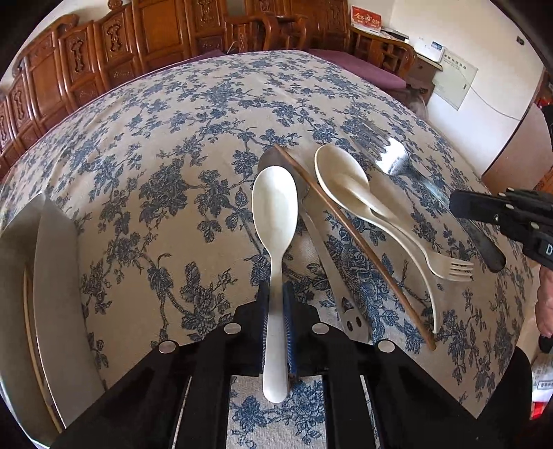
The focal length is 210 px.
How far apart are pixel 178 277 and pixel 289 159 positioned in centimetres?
12.4

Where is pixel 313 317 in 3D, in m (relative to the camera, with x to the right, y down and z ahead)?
(0.016, 0.036, 0.087)

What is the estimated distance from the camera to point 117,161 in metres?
0.185

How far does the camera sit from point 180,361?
0.060m

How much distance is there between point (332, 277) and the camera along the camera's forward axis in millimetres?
134

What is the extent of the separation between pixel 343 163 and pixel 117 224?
0.201 m

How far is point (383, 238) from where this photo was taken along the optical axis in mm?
154

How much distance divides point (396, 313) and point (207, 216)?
15.6cm

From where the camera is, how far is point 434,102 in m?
1.050

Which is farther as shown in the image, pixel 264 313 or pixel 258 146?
pixel 258 146

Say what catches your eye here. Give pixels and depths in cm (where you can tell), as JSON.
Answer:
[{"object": "white spoon", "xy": [274, 213], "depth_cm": 15.1}, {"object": "metal tray", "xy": [52, 276]}, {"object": "blue-flowered tablecloth", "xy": [165, 180], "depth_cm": 17.1}]

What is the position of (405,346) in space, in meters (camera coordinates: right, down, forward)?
(0.090, 0.078, 0.113)

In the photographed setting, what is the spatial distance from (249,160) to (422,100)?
1.710 metres

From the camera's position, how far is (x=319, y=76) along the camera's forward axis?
328mm

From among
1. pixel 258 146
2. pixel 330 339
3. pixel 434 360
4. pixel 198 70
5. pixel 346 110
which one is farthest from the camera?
pixel 198 70

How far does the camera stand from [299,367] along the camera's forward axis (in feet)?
0.206

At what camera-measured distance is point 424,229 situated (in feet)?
0.528
